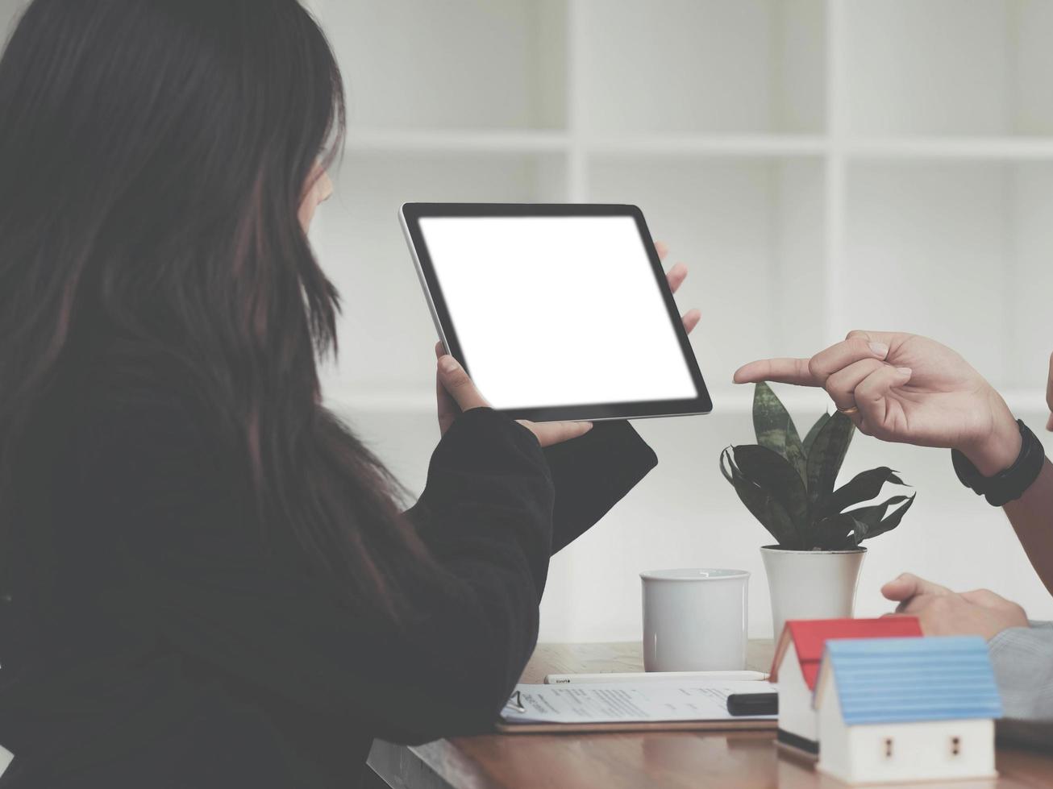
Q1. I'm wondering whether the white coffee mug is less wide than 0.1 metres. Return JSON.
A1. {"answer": true}

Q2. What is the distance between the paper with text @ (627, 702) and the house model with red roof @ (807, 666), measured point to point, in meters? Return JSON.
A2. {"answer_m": 0.23}

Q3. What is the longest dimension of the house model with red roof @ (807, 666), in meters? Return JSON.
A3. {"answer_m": 0.10}

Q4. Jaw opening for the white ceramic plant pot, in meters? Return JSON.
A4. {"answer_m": 0.07}

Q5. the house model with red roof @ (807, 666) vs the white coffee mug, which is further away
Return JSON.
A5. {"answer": "white coffee mug"}

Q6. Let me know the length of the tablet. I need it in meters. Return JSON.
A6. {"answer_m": 0.29}

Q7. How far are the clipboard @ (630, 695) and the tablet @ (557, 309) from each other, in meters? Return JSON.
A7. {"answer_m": 0.35}

